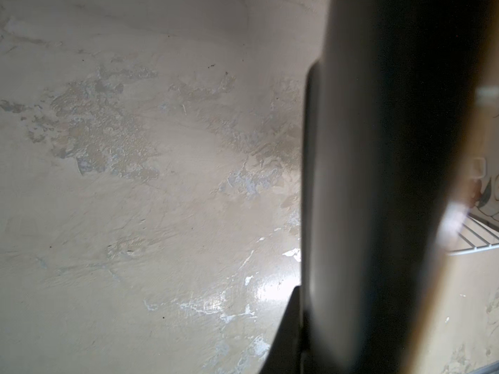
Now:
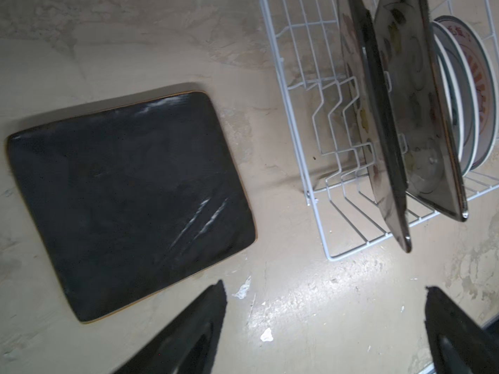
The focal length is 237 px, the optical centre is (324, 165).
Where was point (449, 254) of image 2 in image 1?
[496, 282]
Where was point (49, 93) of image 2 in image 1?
[218, 28]
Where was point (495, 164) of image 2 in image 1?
out of view
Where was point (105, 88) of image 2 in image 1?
[263, 38]
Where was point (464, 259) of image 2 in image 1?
out of view
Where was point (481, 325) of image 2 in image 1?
out of view
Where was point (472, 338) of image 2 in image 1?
on the gripper
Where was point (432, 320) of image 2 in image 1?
on the gripper
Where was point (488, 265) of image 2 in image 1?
out of view
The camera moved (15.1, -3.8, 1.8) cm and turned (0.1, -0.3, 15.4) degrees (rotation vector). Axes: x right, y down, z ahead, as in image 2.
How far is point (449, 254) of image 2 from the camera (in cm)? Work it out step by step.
Same point in image 1: (496, 282)
Lens distortion: small, but non-square pixels can throw off triangulation
Depth by eye ≈ 44.3 cm
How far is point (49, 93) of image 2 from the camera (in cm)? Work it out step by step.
Same point in image 1: (218, 28)
Lens distortion: small, but non-square pixels can throw off triangulation
Depth by eye ≈ 26.9 cm
